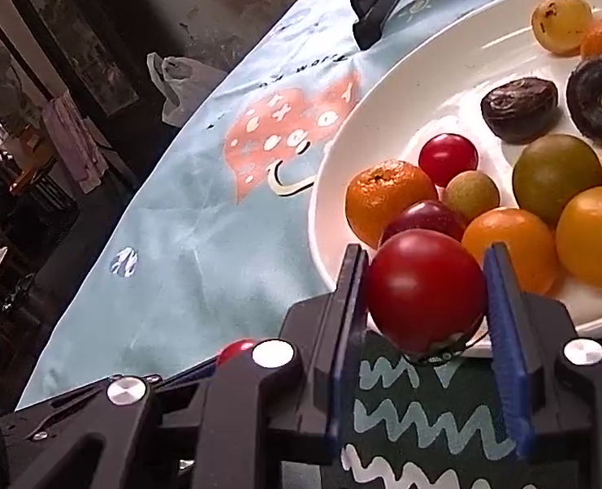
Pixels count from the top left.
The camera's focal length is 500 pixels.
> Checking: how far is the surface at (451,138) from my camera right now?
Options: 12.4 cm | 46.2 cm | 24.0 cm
24.0 cm
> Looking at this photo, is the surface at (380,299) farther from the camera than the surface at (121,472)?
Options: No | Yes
Yes
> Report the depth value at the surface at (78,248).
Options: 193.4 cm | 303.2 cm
193.4 cm
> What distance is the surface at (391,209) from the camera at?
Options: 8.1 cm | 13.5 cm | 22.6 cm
22.6 cm
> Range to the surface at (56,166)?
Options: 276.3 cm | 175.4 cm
276.3 cm
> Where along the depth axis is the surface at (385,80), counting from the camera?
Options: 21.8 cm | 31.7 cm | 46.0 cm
31.7 cm
